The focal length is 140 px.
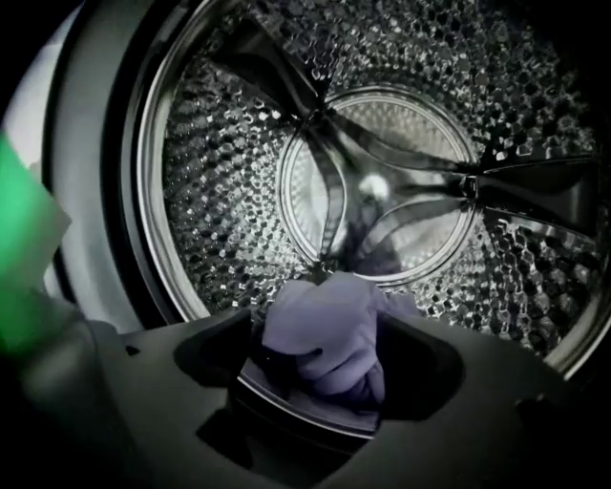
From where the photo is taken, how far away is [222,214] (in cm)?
26.9

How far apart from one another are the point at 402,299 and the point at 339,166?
37.1cm

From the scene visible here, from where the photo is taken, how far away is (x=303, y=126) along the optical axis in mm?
339

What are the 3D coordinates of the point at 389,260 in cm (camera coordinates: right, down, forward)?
(22.3, 4.4, 37.4)

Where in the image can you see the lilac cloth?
(323, 310)

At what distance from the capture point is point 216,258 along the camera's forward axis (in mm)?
244

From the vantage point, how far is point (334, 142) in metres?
0.34

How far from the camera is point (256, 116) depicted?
0.813ft

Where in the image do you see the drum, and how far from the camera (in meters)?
(219, 191), 0.255 meters

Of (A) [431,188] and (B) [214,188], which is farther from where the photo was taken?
(A) [431,188]

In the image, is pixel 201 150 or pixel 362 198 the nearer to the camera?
pixel 201 150

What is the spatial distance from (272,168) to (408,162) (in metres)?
0.35

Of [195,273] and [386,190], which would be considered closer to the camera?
[195,273]

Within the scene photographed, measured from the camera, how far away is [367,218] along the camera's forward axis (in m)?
0.37

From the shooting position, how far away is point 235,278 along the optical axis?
26.0cm

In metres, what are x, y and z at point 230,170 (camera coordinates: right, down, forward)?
(-0.167, -0.158, 0.265)

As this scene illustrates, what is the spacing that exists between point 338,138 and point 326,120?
0.06 meters

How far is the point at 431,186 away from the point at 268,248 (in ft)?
1.42

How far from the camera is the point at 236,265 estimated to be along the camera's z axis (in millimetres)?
273
